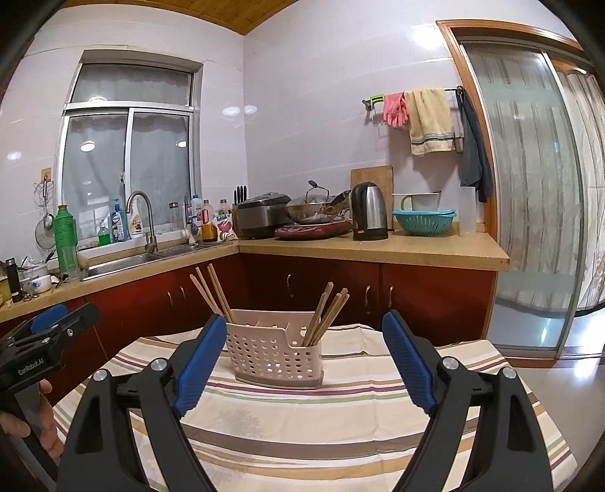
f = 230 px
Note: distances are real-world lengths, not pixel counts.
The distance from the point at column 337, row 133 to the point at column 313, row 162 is 25.0 centimeters.
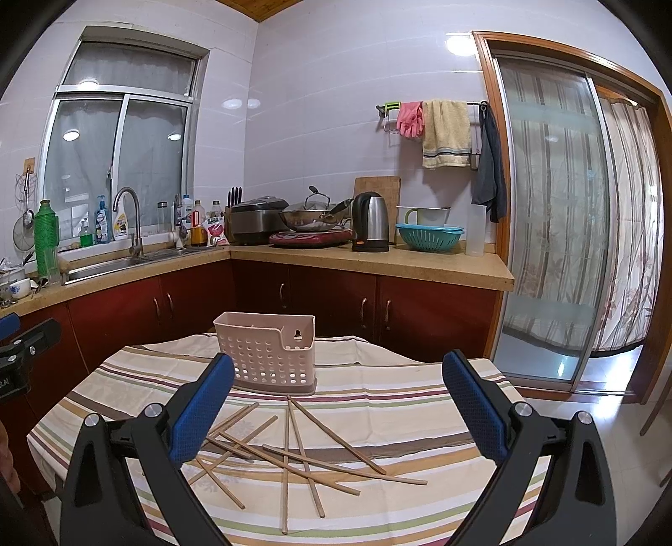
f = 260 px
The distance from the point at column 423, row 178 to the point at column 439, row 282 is 71.7 centimeters.
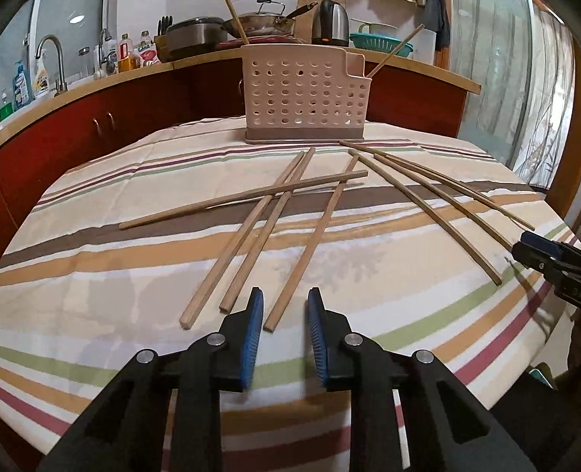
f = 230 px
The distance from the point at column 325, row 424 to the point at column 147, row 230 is 18.8 centimeters.
